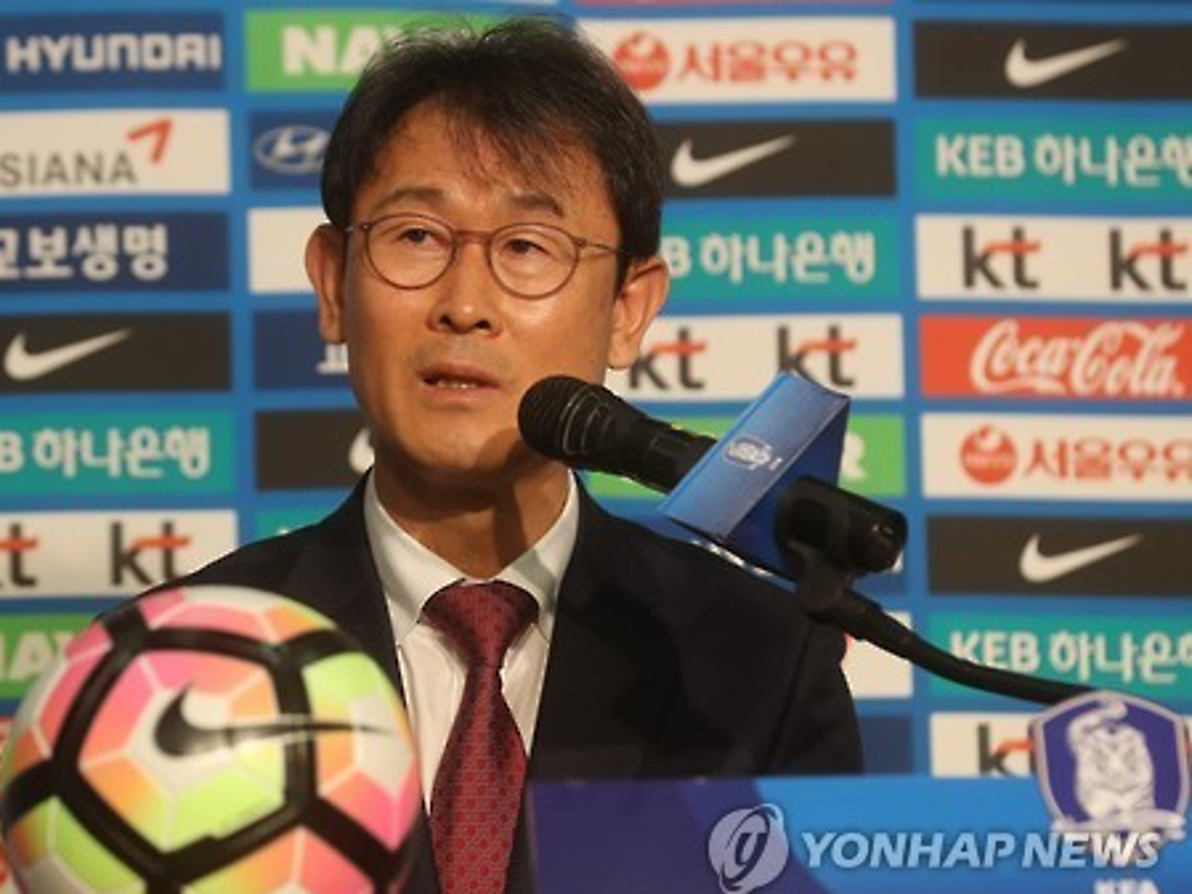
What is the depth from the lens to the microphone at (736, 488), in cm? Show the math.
Edges: (541, 381), (894, 566)
True size parallel to the image plane ≈ 27.5 cm
Size in the image = √((894 − 541)² + (566 − 381)²) = 399 px
Focal length ≈ 8790 px
Depth = focal length × true size / size in the image = 8790 × 27.5 / 399 = 605.8 cm
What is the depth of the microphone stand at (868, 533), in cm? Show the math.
Edges: (776, 523), (1088, 687)
True size parallel to the image plane ≈ 24.2 cm
Size in the image = √((1088 − 776)² + (687 − 523)²) = 352 px
Depth = focal length × true size / size in the image = 8790 × 24.2 / 352 = 604.3 cm
